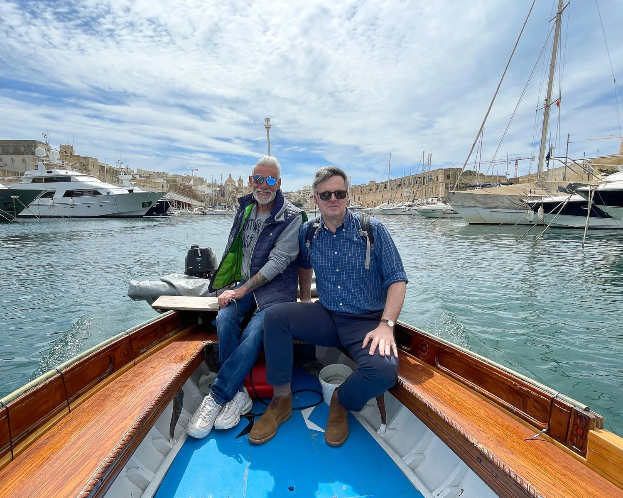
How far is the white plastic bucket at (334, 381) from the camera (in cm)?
267.2
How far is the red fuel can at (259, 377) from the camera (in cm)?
262.7
